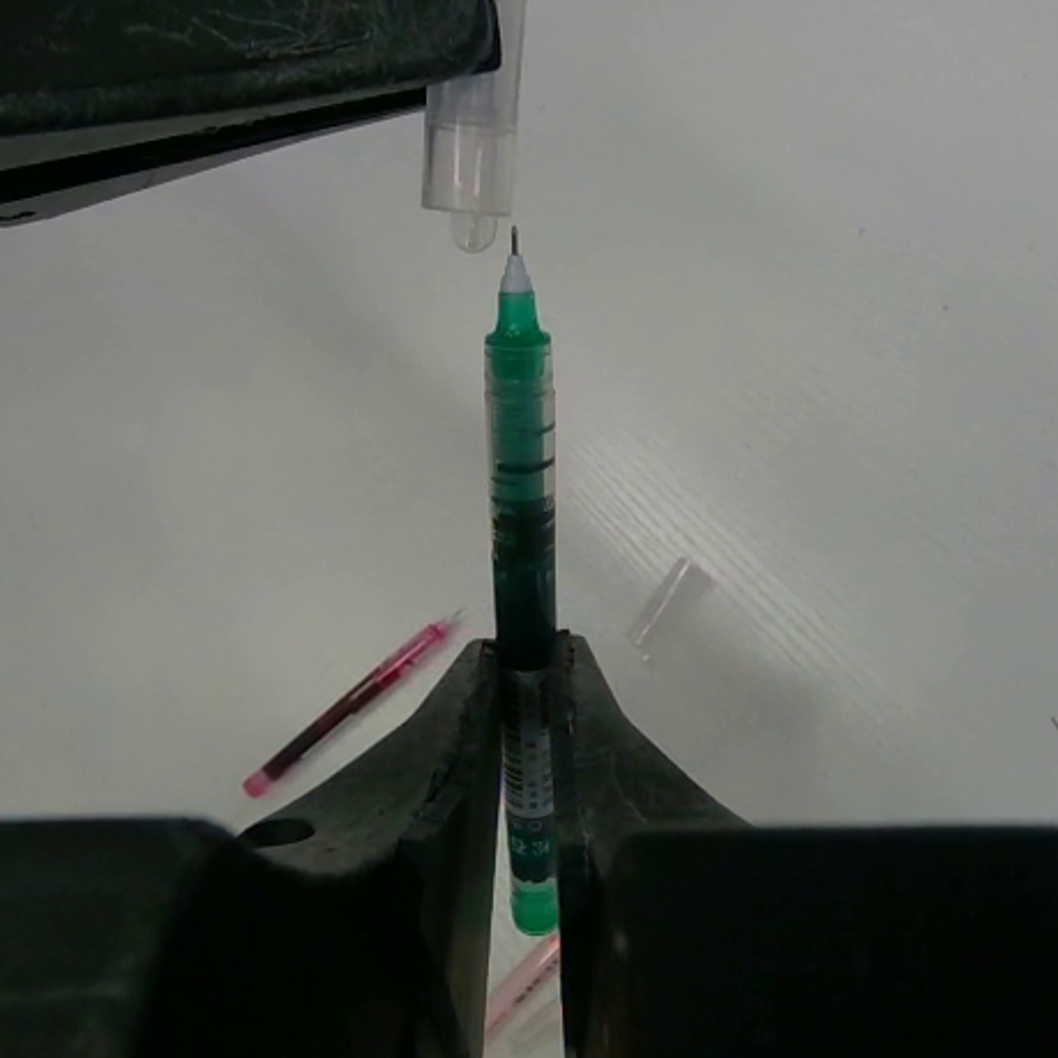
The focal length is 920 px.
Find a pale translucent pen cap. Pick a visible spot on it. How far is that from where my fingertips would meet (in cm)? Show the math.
Where the fingertips would meet: pixel (530, 657), depth ≈ 14.9 cm
Pale translucent pen cap: pixel (459, 164), depth ≈ 10.9 cm
Ahead = object depth − fingertip depth = 10.9 − 14.9 = -4.0 cm
Right of the fingertips ≈ -0.7 cm
Down from the fingertips ≈ -6.4 cm
Total distance = √(ahead² + right² + down²) = √((-4.0)² + (-0.7)² + (-6.4)²) = 7.6 cm
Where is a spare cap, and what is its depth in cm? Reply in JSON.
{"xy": [669, 605], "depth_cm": 35.9}
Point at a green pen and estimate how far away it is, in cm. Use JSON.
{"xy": [522, 464], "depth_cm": 12.4}
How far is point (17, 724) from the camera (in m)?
0.454
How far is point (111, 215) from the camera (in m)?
0.551
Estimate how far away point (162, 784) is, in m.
0.414
